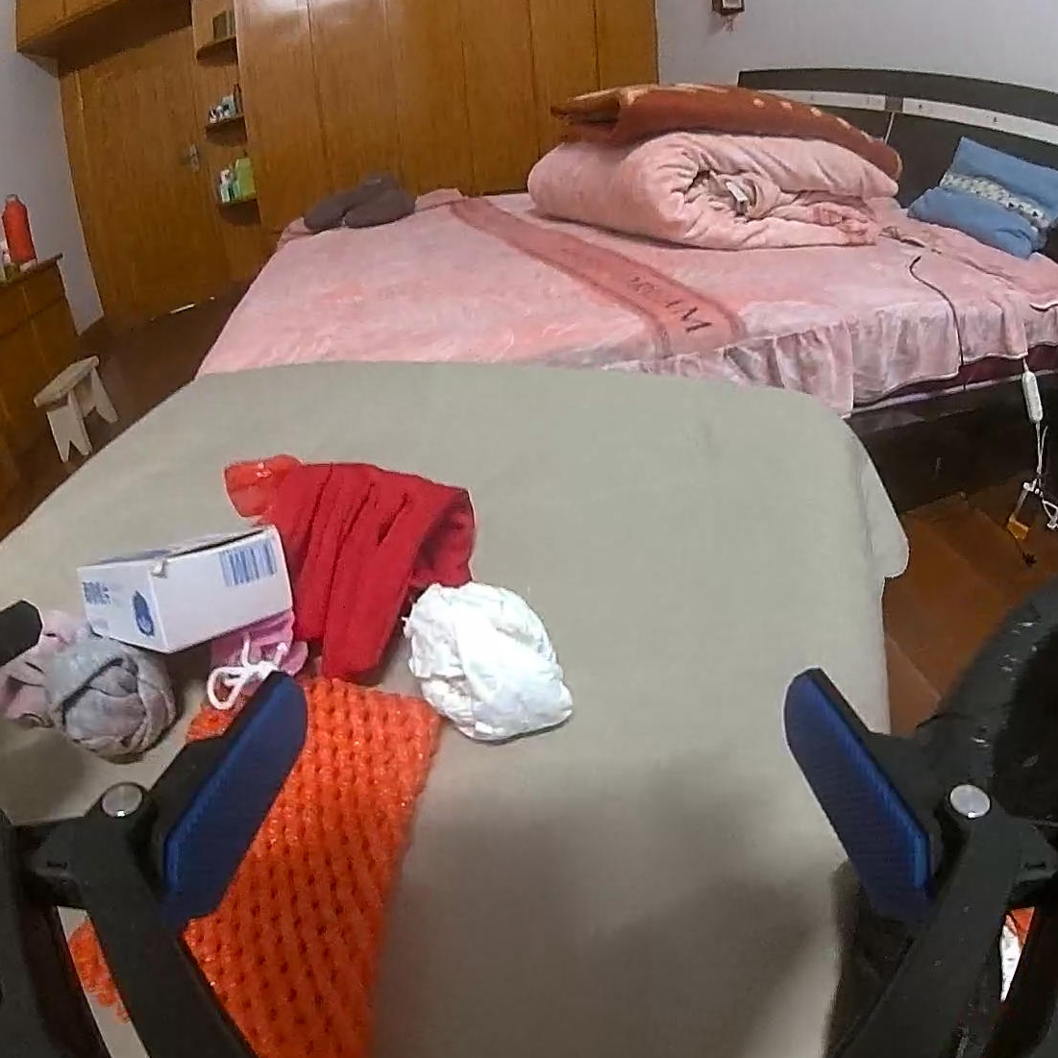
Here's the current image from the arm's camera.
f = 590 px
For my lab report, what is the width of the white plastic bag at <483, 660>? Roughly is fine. approx. 4 cm
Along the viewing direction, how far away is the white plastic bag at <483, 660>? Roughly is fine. approx. 17 cm
